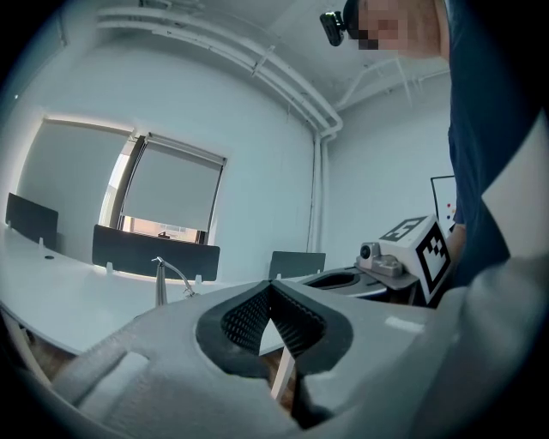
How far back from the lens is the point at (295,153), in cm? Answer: 151.4
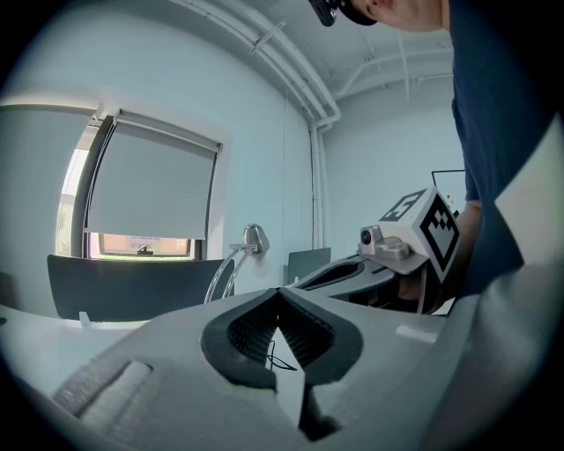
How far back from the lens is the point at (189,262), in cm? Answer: 47.4
